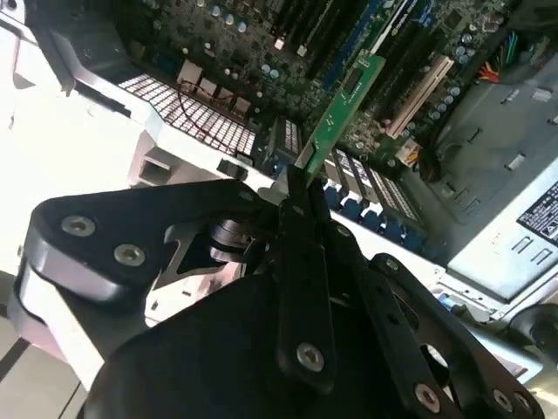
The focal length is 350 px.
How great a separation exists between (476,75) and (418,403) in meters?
0.325

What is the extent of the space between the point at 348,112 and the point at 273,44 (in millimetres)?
205

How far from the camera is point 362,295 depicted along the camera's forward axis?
9.2 centimetres

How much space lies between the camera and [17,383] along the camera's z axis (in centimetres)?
141.0

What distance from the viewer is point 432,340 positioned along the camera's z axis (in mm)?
103

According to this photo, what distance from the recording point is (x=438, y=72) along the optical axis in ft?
1.031

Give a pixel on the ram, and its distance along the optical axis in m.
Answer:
(340, 106), 0.156 m

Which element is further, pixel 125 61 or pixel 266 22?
pixel 266 22

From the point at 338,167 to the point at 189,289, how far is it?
0.931 ft

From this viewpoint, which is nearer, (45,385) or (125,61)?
(125,61)

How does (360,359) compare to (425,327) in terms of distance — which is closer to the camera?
(360,359)

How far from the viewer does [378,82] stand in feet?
1.094

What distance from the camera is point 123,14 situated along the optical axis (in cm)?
31.3

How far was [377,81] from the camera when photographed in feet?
1.093

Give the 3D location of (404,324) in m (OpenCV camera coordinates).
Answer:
(0.032, 0.029, 0.086)

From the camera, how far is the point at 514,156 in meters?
0.249

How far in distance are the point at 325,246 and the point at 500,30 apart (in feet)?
0.987

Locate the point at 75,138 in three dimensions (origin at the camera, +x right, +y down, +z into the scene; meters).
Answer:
(-0.232, -0.079, 0.393)
